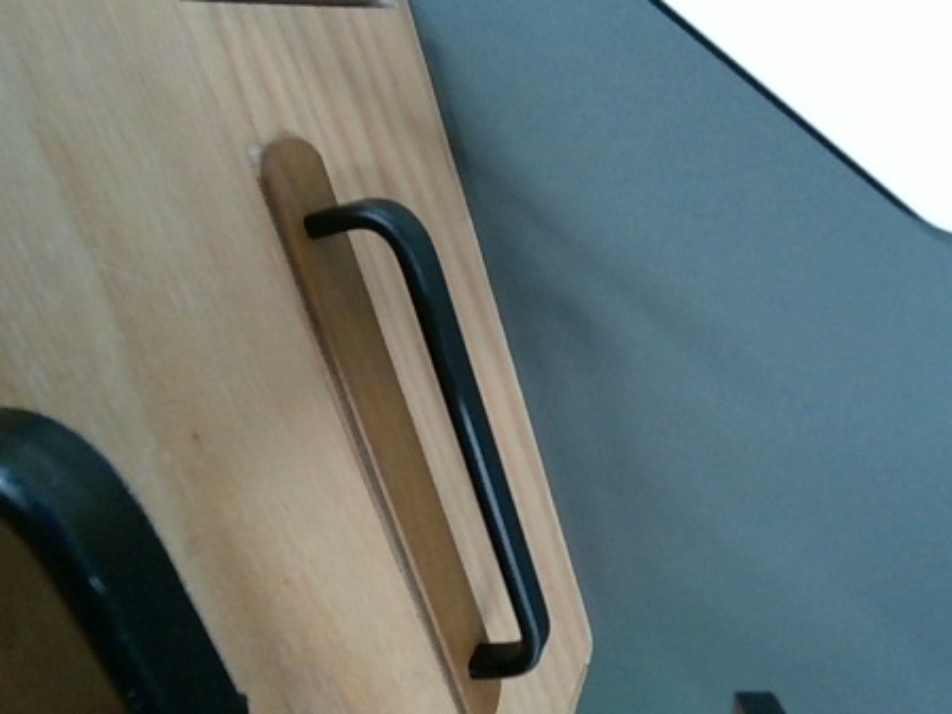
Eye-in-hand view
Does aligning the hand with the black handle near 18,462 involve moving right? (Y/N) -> N.
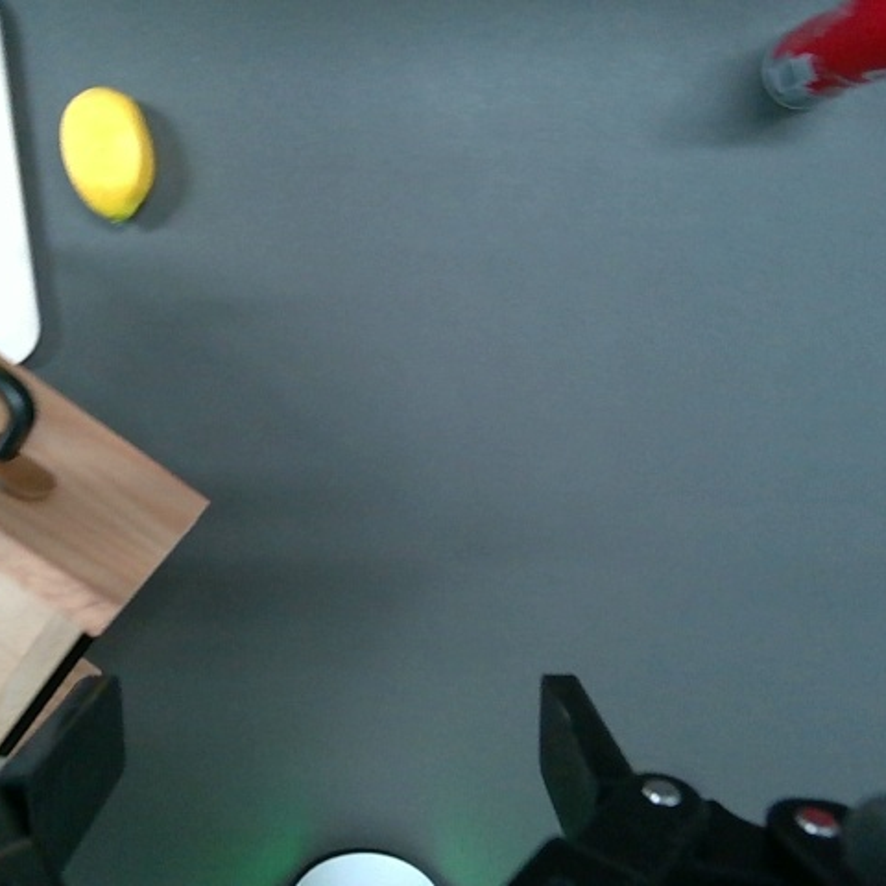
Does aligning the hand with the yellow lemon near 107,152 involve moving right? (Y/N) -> N.
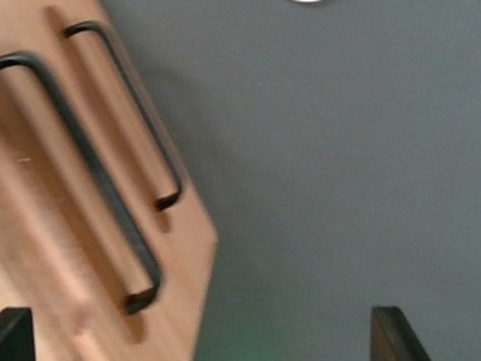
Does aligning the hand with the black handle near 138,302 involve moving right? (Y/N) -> N.
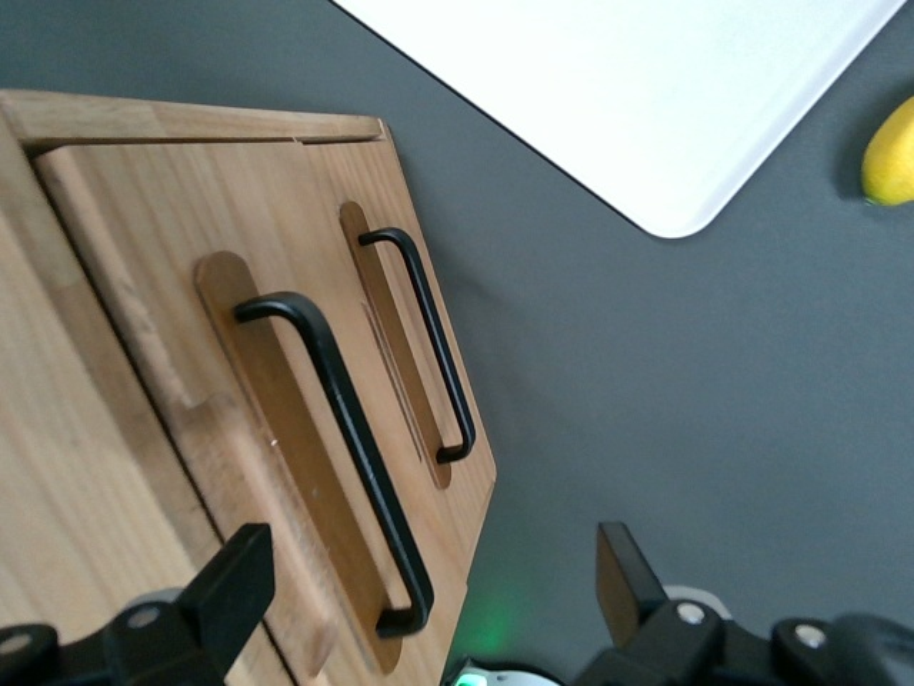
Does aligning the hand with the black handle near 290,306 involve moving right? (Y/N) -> N.
